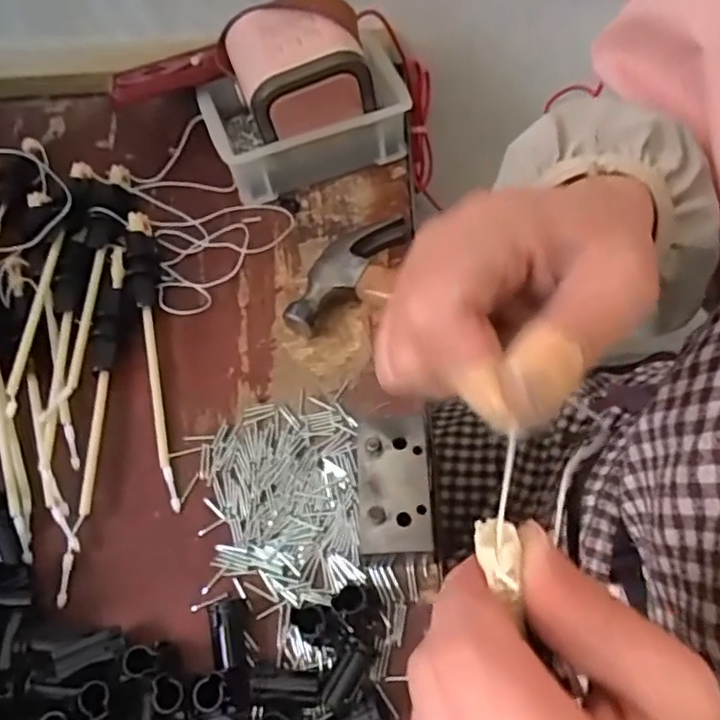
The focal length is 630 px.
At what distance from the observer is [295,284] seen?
1.551ft

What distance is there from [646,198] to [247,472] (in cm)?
27.8

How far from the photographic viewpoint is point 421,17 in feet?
1.92

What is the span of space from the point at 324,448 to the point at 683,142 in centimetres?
26.2

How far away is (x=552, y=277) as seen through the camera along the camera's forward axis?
180 mm

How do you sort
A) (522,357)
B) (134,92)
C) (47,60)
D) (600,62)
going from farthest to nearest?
1. (47,60)
2. (134,92)
3. (600,62)
4. (522,357)

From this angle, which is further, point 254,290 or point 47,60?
point 47,60

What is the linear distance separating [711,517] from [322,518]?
0.23m

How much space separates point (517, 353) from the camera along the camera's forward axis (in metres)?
0.16

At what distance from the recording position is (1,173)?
0.53 m

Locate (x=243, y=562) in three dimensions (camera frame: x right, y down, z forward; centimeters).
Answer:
(-6.9, 12.1, 37.7)

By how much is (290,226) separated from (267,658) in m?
0.30

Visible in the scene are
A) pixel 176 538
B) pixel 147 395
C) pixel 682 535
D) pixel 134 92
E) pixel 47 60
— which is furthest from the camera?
pixel 47 60

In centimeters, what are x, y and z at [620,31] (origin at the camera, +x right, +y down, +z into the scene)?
(11.1, -13.9, 26.9)

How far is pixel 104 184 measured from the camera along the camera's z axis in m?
0.51

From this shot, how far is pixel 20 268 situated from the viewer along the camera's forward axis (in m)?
0.49

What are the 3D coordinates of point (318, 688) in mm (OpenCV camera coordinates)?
(-22, 172, 329)

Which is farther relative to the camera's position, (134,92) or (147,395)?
(134,92)

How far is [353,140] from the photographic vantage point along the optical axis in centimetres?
48.6

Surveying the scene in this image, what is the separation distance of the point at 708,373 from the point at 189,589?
0.30 metres

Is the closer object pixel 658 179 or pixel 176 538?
pixel 658 179

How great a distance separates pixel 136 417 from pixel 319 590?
17.0cm

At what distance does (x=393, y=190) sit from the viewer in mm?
507
